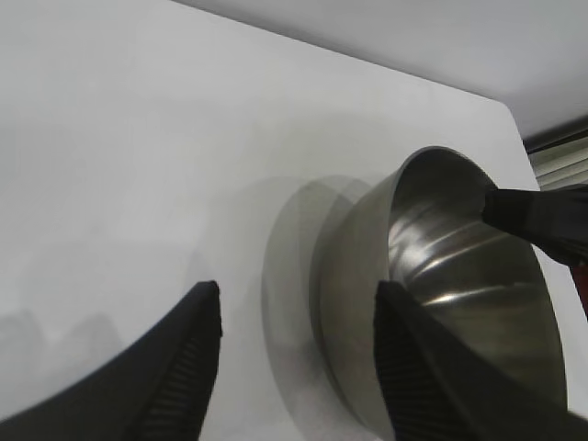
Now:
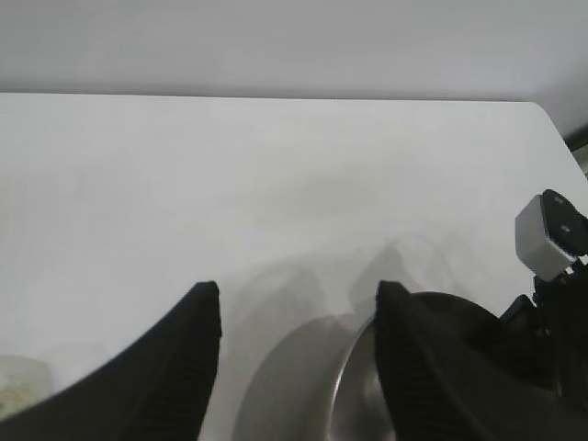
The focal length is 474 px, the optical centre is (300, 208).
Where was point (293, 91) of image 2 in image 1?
[287, 30]
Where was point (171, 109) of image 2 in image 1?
[143, 12]
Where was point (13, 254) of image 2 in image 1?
out of view
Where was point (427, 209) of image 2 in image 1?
hidden
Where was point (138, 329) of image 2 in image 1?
[73, 291]
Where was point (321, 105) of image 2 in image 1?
[313, 55]
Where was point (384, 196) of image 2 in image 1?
[370, 171]
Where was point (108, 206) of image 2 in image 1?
[48, 117]
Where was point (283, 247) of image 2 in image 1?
[261, 211]
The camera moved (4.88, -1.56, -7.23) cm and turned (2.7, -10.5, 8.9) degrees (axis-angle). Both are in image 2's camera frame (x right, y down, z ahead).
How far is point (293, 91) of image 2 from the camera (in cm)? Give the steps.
In image 1: (287, 30)
Lens distortion: small
With the camera's turn undone = (287, 30) rotated by (-2.7, 10.5, -8.9) degrees = (348, 51)
Parallax in x = 348 - 293 = 55 px
Pixels from centre = 348 - 300 = 48 px
Depth = (focal length * move right - pixels from centre * move ahead) / parallax = (474 * 4.88 - 48 * (-7.23)) / 55 = (2313.12 - (-347.04)) / 55 = 2660.16 / 55 = 48.4 cm
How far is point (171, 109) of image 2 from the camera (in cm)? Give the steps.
In image 1: (143, 12)
Lens distortion: small
With the camera's turn undone = (143, 12) rotated by (-2.7, 10.5, -8.9) degrees = (212, 64)
Parallax in y = 64 - 109 = -45 px
Pixels from centre = 64 - 208 = -144 px
Depth = (focal length * move down - pixels from centre * move ahead) / parallax = (474 * (-1.56) - (-144) * (-7.23)) / (-45) = (-739.44 - 1041.12) / (-45) = -1780.56 / (-45) = 39.6 cm
